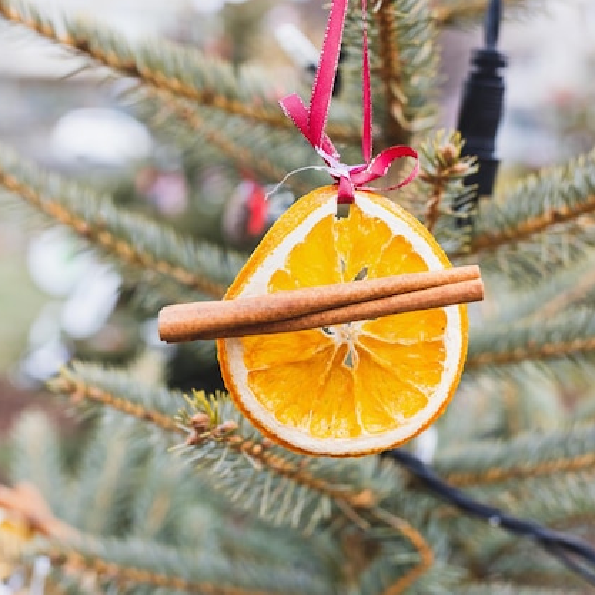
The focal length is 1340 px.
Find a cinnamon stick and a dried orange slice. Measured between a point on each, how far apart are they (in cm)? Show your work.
Cinnamon stick: at (321, 306), depth ≈ 33.3 cm
Dried orange slice: at (351, 356), depth ≈ 36.1 cm
Offset across the image ≈ 2.0 cm
Depth offset = 36.1 - 33.3 = 2.8 cm
Straight-line distance = √(offset across the image² + depth offset²) = √(2.0² + 2.8²) = 3.4 cm
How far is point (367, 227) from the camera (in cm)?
35.5
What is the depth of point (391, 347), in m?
0.360
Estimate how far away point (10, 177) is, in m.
0.493
